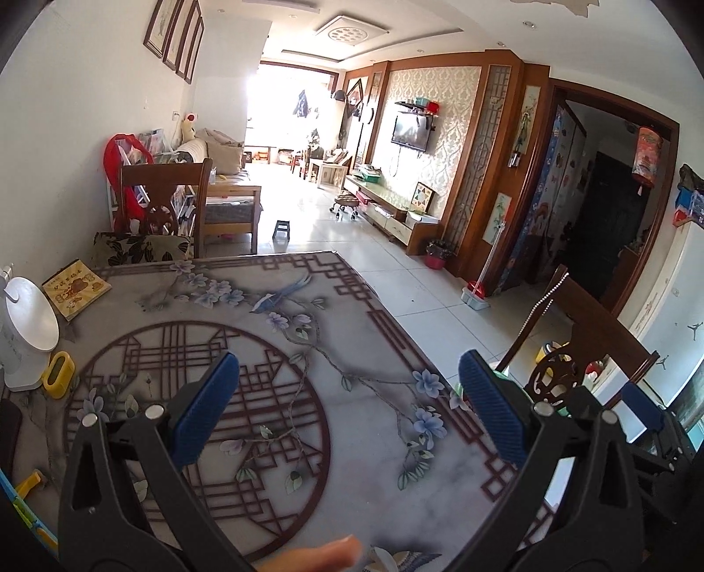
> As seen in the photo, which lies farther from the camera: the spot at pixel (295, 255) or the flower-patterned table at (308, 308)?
spot at pixel (295, 255)
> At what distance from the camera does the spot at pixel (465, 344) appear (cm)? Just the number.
173.0
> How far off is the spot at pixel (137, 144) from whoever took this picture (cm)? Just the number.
85.1
